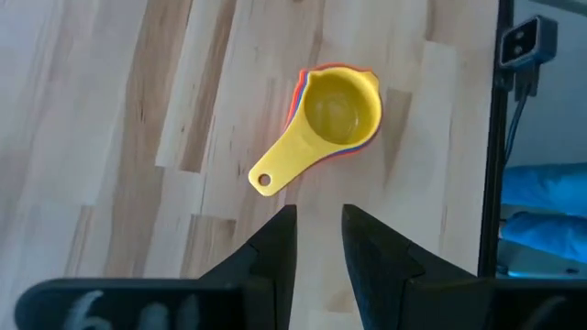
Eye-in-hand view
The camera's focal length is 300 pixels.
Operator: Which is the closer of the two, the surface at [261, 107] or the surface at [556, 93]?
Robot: The surface at [261, 107].
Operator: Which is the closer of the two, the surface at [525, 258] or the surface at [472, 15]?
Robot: The surface at [472, 15].
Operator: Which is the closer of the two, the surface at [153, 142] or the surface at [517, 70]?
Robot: The surface at [153, 142].
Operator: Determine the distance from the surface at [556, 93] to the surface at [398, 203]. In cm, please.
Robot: 143.9 centimeters.
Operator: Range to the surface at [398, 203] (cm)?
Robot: 32.3 centimeters.
